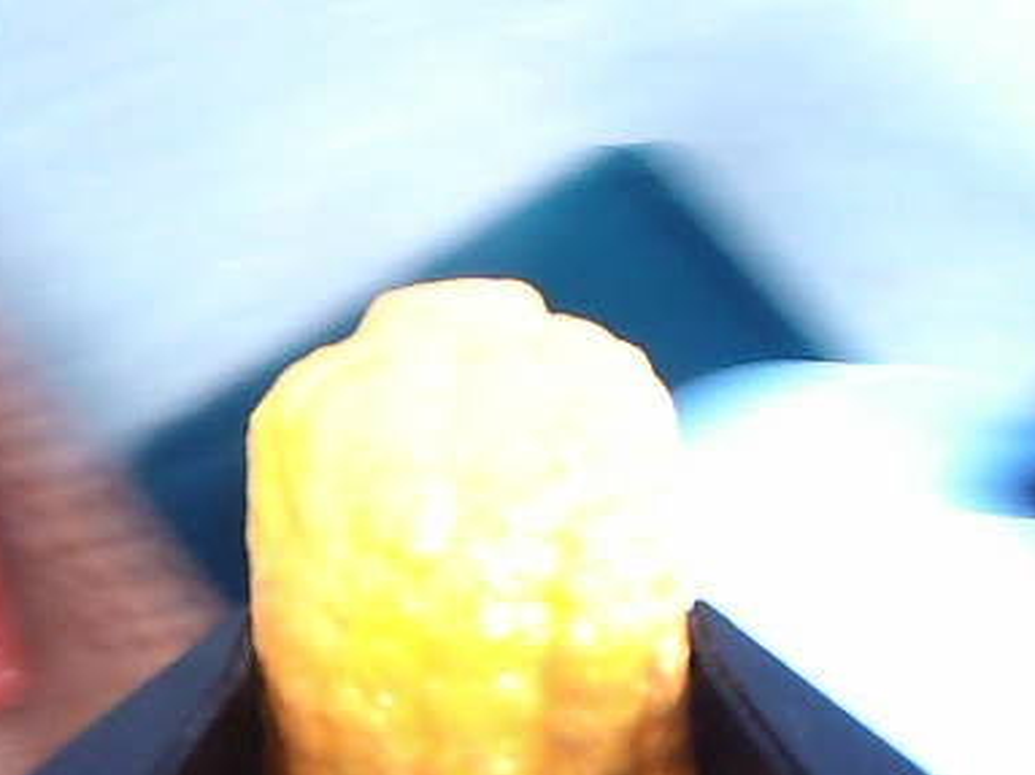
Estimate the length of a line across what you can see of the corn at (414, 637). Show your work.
Real size ≈ 3.7 cm
Opposite edges: (254, 640), (686, 632)
Apparent size = √((686 - 254)² + (640 - 632)²) = 432 px
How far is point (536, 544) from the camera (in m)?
0.09
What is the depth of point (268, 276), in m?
0.44
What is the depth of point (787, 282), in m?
0.51
